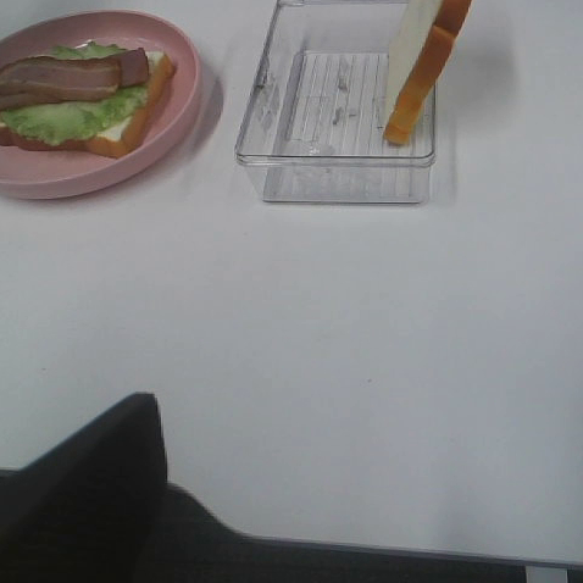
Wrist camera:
**Could you estimate how far the pink plate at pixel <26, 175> is from the camera? Roughly is fine.**
0.45 meters

**Tell me if the tool tip is pointed at the bread at pixel <420, 51> with no more than 0.03 meters of miss.**
No

**From the fingertips, how would one move along the gripper's axes to arrive at the bacon strip at pixel <92, 79>? Roughly is fine.**
0.20 meters to the left, then 0.04 meters up, then 0.38 meters forward

**Does the pink plate appear on the right-hand side relative to the gripper?**
No

